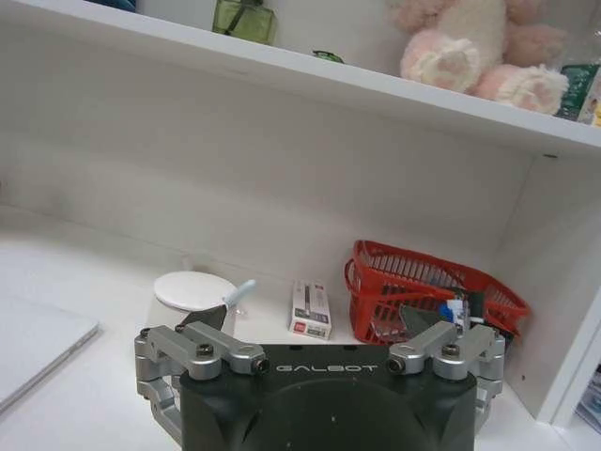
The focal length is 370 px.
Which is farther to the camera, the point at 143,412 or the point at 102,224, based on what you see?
the point at 102,224

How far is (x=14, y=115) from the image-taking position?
25.68 inches

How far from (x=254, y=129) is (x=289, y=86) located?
124 mm

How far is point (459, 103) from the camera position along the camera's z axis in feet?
1.209

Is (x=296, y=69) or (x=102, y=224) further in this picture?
(x=102, y=224)

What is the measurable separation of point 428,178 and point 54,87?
2.177 feet

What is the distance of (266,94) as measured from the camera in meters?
0.601

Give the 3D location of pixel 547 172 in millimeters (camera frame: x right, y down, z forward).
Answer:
(380, -85, 542)

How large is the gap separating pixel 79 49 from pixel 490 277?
790 millimetres

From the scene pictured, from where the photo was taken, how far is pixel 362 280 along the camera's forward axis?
1.635ft

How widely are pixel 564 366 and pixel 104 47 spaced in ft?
2.593

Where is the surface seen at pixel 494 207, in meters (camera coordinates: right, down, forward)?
(0.335, -0.037, 0.610)

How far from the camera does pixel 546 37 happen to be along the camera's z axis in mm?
463

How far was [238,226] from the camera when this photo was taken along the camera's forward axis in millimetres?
659

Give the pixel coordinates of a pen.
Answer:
[239,292]

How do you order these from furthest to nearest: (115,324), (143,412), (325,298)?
(325,298) → (115,324) → (143,412)

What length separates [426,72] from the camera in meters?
0.394

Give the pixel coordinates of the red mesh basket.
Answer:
(427,296)

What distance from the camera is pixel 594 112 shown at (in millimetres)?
400
